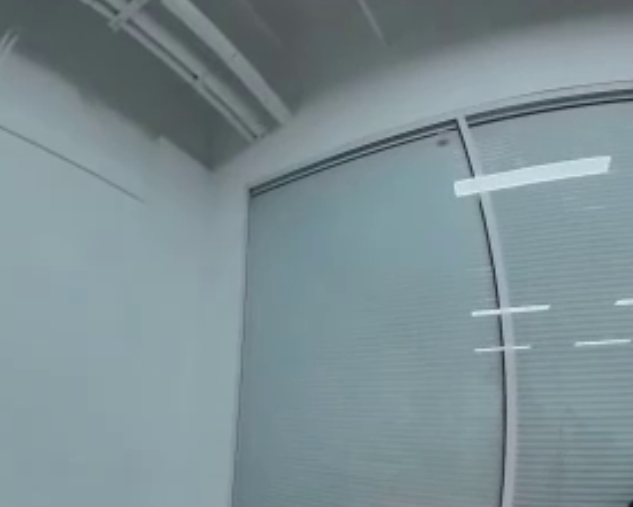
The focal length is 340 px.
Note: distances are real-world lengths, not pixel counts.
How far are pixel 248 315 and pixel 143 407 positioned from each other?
63.4 centimetres

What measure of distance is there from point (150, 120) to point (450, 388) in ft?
5.855

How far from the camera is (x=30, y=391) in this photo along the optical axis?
78.6 centimetres

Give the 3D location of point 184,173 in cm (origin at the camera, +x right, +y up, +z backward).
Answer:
(-66.8, 45.5, -181.8)

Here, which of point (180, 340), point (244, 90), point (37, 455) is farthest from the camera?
point (244, 90)

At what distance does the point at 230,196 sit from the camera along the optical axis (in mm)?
1902

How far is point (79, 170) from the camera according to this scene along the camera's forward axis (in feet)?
4.007

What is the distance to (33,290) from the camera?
909mm

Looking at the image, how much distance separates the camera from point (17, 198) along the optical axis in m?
0.949

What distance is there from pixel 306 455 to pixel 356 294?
652 mm

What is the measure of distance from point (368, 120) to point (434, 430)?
135.0 centimetres

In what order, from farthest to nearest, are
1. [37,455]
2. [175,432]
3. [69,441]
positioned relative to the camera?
1. [175,432]
2. [69,441]
3. [37,455]

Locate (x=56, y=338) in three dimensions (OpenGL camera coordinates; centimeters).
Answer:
(-86.8, -23.9, -92.9)

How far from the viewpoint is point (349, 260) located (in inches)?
58.29

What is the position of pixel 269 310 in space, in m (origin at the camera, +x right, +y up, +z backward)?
(-0.200, -0.246, -1.524)

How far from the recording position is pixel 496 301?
1193mm

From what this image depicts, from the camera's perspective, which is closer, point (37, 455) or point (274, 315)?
point (37, 455)

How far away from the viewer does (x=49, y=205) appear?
1.057 meters

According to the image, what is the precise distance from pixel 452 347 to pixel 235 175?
139.4cm

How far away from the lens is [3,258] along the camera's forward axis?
0.844 m

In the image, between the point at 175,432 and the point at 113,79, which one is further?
the point at 113,79

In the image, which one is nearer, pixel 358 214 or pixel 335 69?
pixel 358 214

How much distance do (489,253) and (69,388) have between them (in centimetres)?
155.0
